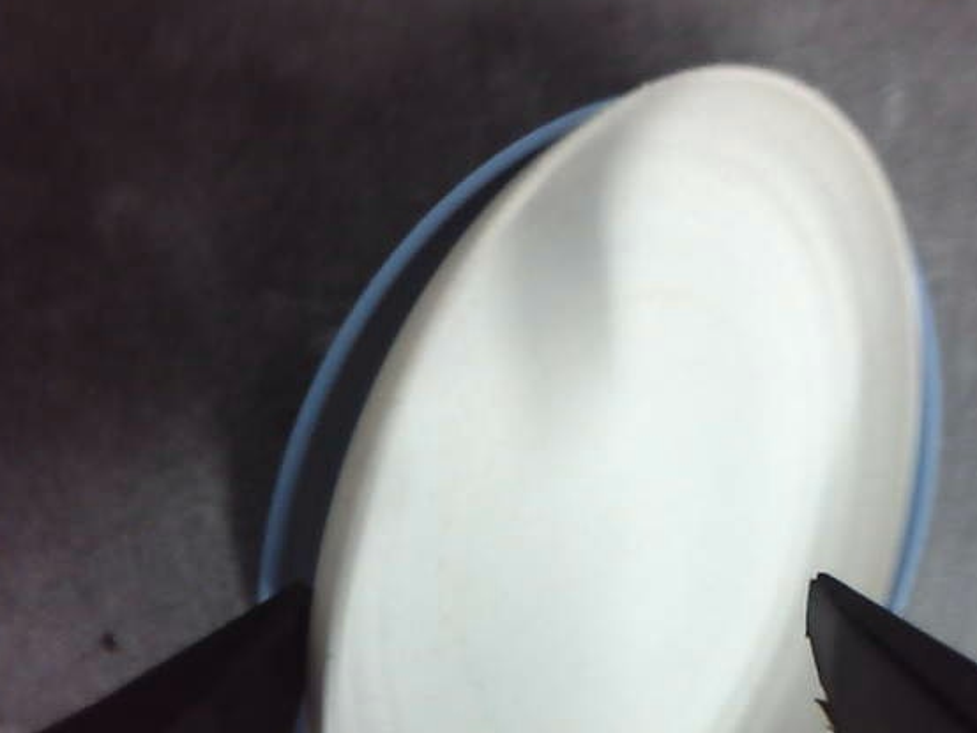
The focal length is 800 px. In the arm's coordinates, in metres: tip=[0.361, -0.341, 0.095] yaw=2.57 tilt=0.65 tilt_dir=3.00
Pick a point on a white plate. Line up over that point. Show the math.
White plate: at (640, 479)
Spot straight below the gripper: (451, 544)
Gap right in the image ≈ 0.057 m
Gap up in the image ≈ 0.004 m
Image right, in the arm's axes = (cos(yaw), sin(yaw)) = (cos(2.57), sin(2.57)) = (-0.841, 0.541)
Image up, in the arm's axes = (-sin(yaw), cos(yaw)) = (-0.541, -0.841)
Move = gap right × image right + gap up × image up = 0.057 × (-0.841, 0.541) + 0.004 × (-0.541, -0.841) = (-0.050, 0.027) m
Goal = tip + move = (0.361, -0.341) + (-0.050, 0.027) = (0.311, -0.314) m
Length of the move = √((-0.050)² + 0.027²) = 0.057 m
Lined up before the move (within 0.02 m)? 0.057 ≥ 0.02, so no
